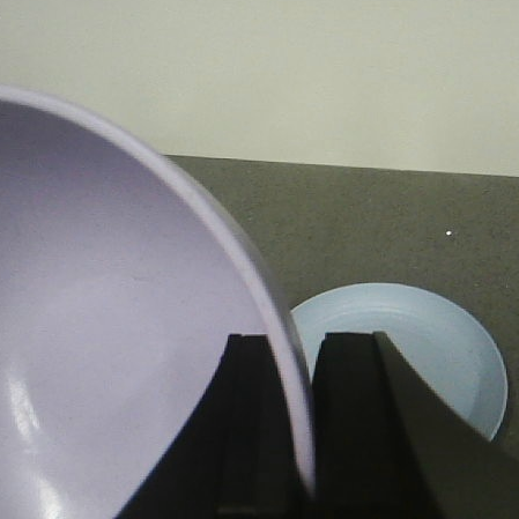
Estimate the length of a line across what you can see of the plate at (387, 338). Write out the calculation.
True size ≈ 20.6 cm
Opposite edges: (298, 306), (506, 382)
Size in the image = √((506 − 298)² + (382 − 306)²) = 221 px
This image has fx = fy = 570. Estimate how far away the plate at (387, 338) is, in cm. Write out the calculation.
Distance from the camera = focal length × true size ÷ size in the image = 570 × 20.6 ÷ 221 = 53.1 cm
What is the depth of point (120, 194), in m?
0.139
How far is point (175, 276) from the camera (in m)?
0.147
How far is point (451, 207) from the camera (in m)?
0.745
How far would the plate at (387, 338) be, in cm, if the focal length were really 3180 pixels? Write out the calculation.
Distance from the camera = focal length × true size ÷ size in the image = 3180 × 20.6 ÷ 221 = 296.4 cm
